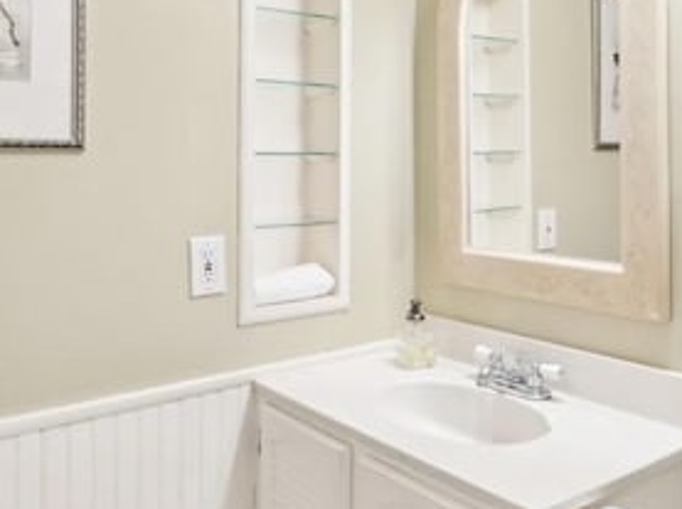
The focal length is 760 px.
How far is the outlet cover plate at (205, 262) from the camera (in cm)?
177.8
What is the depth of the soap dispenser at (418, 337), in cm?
200.5
